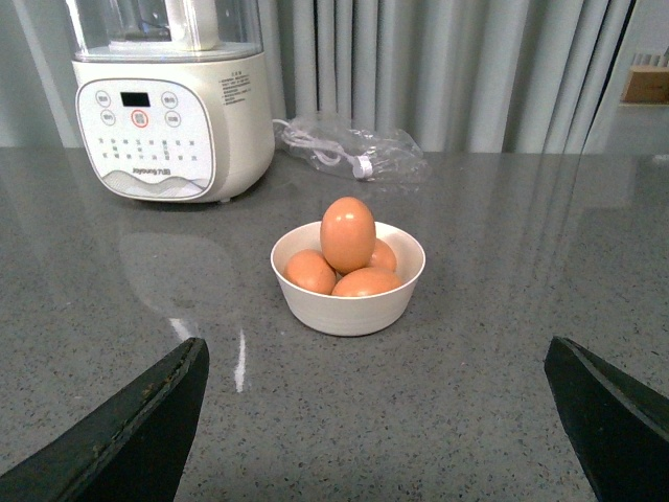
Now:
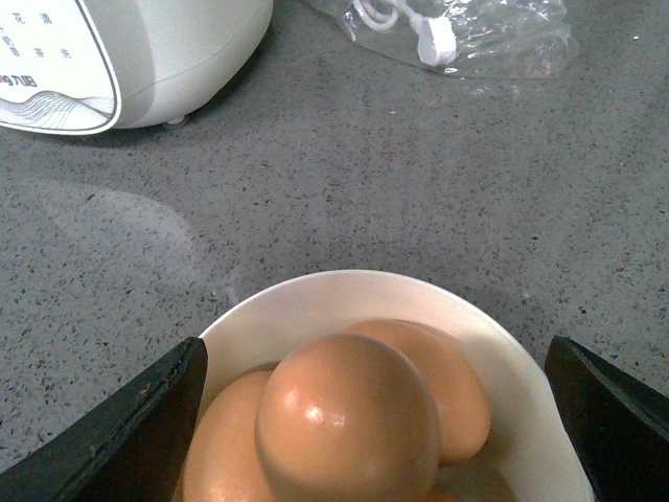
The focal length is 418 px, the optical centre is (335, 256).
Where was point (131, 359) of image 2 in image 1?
[235, 277]
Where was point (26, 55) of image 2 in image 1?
[172, 159]
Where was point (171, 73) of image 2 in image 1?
[236, 171]
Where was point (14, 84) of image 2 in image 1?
[157, 174]
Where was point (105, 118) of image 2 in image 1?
[201, 190]
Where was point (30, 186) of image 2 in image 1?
[148, 227]
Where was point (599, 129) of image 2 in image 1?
[444, 199]
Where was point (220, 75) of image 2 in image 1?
[254, 176]
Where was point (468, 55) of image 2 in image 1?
[379, 171]
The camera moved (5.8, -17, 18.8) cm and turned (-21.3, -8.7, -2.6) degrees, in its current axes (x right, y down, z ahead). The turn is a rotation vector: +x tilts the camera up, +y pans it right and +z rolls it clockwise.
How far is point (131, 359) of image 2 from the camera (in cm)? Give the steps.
Match in image 1: (235, 277)
Lens distortion: small
Without the rotation = (235, 277) rotated by (21.3, 8.7, 2.6) degrees = (300, 115)
Parallax in y = 115 - 359 = -244 px
Pixels from centre = 115 - 256 = -141 px
Depth = (focal length * move down - pixels from centre * move ahead) / parallax = (418 * (-17) - (-141) * 18.8) / (-244) = (-7106 - (-2650.8)) / (-244) = -4455.2 / (-244) = 18.3 cm
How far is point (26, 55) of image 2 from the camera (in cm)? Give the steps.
Match in image 1: (172, 159)
Lens distortion: small
Without the rotation = (172, 159) rotated by (21.3, 8.7, 2.6) degrees = (229, -27)
Parallax in x = 229 - 26 = 203 px
Pixels from centre = 229 - 335 = -106 px
Depth = (focal length * move right - pixels from centre * move ahead) / parallax = (418 * 5.8 - (-106) * 18.8) / 203 = (2424.4 - (-1992.8)) / 203 = 4417.2 / 203 = 21.8 cm
